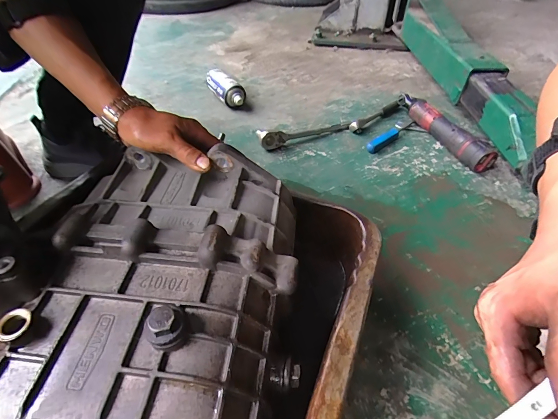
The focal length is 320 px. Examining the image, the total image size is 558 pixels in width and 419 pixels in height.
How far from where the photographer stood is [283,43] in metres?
1.23

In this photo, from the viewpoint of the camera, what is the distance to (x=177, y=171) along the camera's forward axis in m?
0.37

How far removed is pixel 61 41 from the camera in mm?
336

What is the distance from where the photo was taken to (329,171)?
65.6 centimetres

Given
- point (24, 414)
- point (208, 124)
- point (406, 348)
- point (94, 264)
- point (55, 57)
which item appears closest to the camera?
point (24, 414)

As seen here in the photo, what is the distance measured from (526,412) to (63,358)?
304 mm

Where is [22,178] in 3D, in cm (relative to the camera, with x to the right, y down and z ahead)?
(-47.6, -5.8, 59.6)

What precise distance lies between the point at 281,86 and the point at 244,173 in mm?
680

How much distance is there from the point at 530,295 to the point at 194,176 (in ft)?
1.03

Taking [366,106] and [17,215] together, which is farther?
[366,106]

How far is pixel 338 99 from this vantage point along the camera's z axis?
902 millimetres

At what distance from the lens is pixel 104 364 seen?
23.3 cm

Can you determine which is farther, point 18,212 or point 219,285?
point 18,212

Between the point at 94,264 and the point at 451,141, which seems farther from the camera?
the point at 451,141

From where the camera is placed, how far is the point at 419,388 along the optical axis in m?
0.36

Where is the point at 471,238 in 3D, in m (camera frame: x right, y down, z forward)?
(0.318, 0.048, 0.532)

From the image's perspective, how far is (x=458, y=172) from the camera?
0.66 metres

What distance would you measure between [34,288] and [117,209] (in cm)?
10.1

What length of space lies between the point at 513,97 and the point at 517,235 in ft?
0.96

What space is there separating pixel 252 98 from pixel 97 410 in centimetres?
83.1

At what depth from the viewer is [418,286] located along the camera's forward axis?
46.3 centimetres

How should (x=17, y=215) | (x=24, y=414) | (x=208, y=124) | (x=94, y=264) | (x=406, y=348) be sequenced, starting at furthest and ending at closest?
(x=208, y=124) → (x=17, y=215) → (x=406, y=348) → (x=94, y=264) → (x=24, y=414)

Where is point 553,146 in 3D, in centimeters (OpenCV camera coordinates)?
(23.0, -5.3, 26.9)
